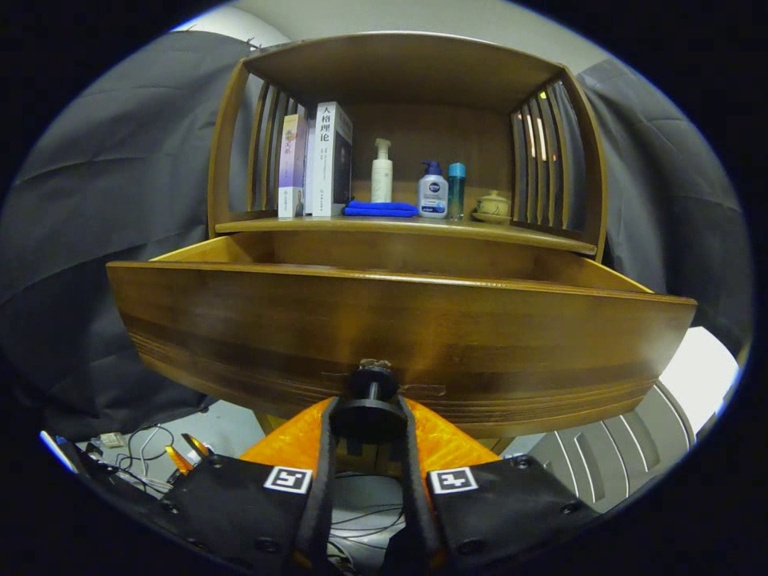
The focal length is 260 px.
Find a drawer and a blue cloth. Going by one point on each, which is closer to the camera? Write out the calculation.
Drawer: pixel (400, 335), depth ≈ 13.9 cm
Blue cloth: pixel (380, 209), depth ≈ 44.2 cm
Compare the depths: 13.9 < 44.2
Answer: drawer
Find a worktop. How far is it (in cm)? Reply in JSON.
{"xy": [408, 228], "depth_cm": 28.3}
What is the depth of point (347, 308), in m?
0.136
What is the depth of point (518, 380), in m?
0.143
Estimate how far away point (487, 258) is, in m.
0.380
